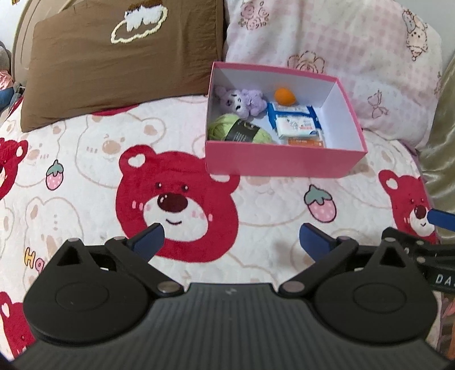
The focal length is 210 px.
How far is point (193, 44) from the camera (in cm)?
38.7
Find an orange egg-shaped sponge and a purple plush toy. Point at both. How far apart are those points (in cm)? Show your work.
Orange egg-shaped sponge: at (285, 98), depth: about 43.6 cm
Purple plush toy: at (244, 103), depth: about 42.8 cm
Offset in the image plane: about 9.4 cm
Depth offset = 43.6 - 42.8 = 0.8 cm
Distance = sqrt(offset in the image plane^2 + depth offset^2) = sqrt(9.4^2 + 0.8^2) = 9.4 cm
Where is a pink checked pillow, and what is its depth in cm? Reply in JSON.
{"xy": [386, 55], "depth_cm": 33.8}
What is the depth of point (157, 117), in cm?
44.3
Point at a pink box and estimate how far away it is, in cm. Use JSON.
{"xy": [323, 91], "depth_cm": 44.0}
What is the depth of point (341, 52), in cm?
37.5
